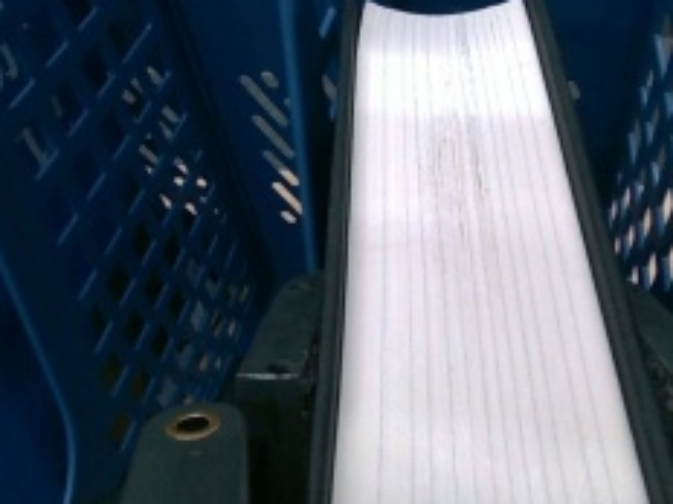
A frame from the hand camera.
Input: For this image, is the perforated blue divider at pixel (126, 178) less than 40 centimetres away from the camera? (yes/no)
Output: Yes
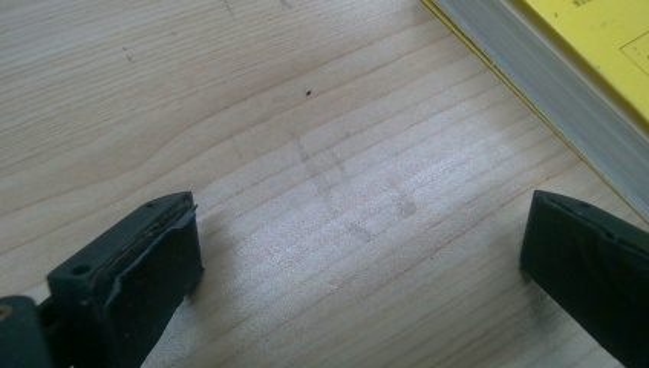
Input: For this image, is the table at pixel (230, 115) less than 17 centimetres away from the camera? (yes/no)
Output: Yes
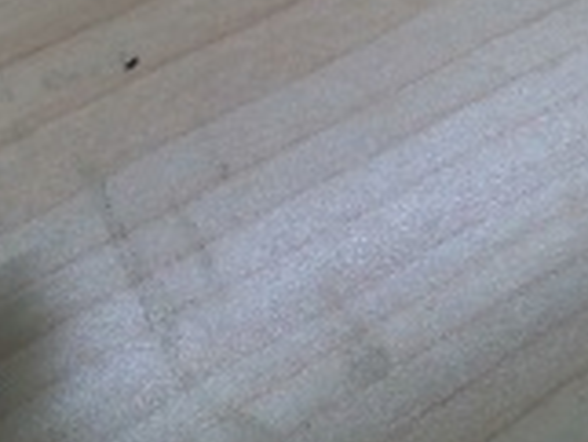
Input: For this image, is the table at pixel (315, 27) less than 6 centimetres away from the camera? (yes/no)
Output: No
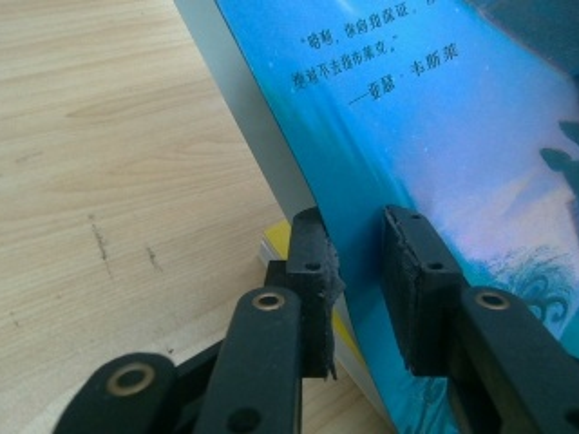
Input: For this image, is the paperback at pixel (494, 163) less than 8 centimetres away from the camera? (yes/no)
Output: No
